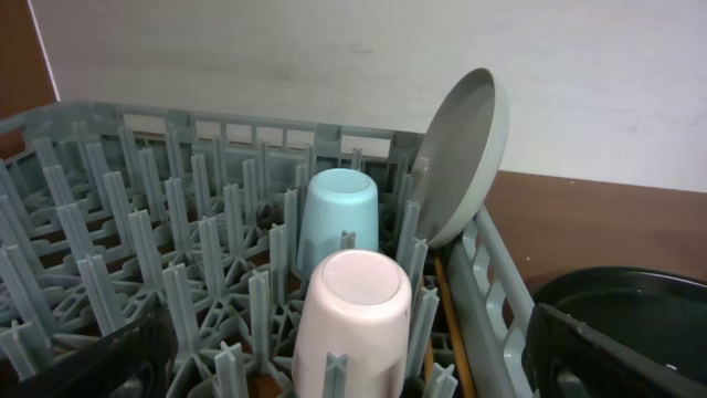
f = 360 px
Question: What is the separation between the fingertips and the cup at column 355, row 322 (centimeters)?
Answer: 9.2 cm.

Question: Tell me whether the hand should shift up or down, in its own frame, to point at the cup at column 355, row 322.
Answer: Down.

